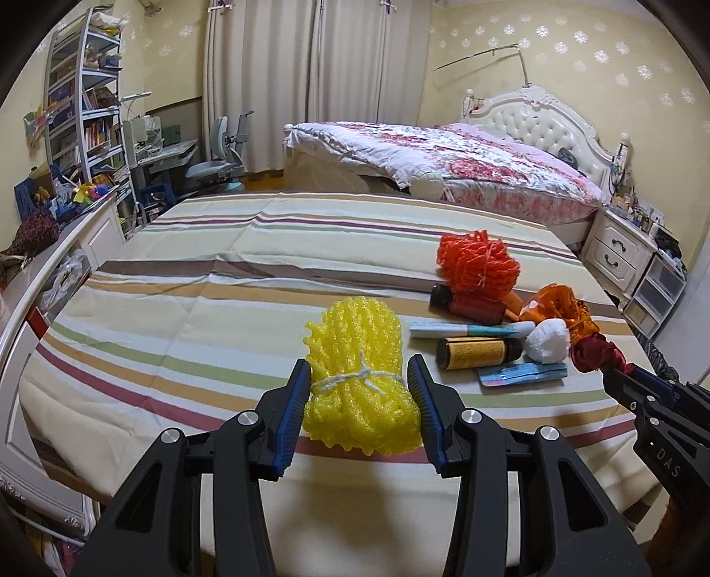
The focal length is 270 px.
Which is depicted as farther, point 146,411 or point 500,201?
point 500,201

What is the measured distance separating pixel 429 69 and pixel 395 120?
87.9 centimetres

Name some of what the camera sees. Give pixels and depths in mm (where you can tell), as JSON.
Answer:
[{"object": "yellow foam net", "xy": [359, 377]}, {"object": "striped bedspread", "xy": [186, 284], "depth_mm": 255}]

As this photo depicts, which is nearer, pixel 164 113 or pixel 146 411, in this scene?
pixel 146 411

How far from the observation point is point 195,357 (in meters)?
0.187

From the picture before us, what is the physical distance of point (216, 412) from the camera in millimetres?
155

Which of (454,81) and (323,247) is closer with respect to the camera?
(323,247)

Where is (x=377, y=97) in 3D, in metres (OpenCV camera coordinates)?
(0.212, -2.264, 2.456)

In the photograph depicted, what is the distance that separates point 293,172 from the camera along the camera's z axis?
1953 millimetres

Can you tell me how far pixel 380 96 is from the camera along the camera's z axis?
2459 mm

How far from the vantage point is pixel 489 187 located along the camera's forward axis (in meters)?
0.775

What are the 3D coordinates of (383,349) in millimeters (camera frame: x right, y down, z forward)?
(10, 21, 111)

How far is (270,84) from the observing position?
1.971 metres

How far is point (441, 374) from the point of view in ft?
0.630

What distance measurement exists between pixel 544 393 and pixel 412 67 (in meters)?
3.574

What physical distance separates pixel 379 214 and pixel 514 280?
24.8 centimetres

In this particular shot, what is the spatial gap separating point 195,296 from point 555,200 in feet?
4.617

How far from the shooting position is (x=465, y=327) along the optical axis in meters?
0.201
